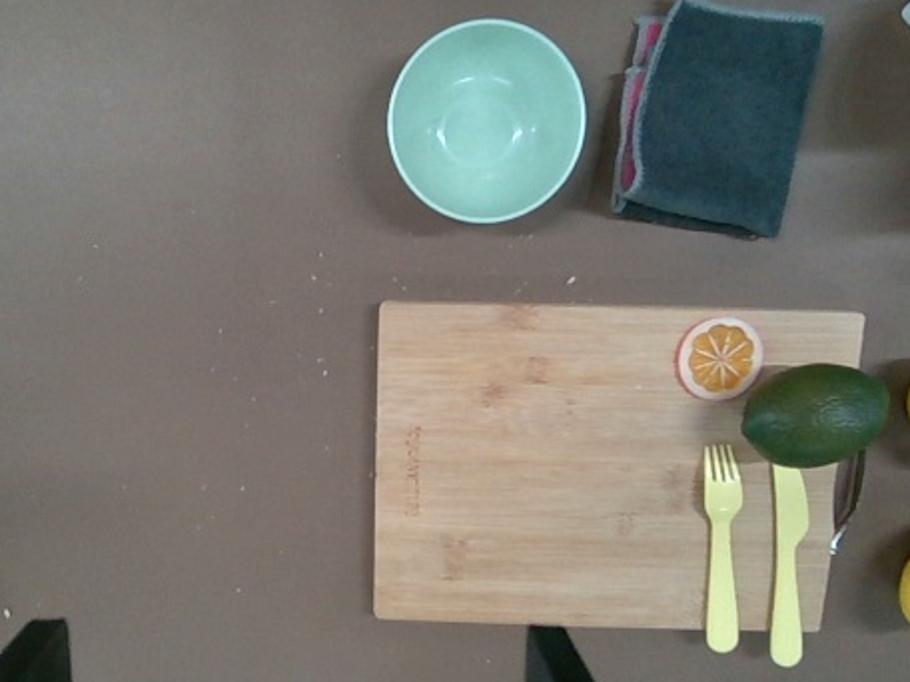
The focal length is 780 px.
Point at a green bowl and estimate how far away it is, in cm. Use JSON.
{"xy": [485, 118], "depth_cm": 50.5}
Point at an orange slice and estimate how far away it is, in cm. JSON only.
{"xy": [717, 359], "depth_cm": 52.2}
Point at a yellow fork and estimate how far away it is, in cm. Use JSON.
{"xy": [721, 549], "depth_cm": 54.7}
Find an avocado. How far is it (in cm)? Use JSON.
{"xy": [813, 413], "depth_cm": 47.4}
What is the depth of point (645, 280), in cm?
53.3
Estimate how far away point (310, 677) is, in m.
0.606
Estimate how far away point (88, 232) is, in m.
0.549
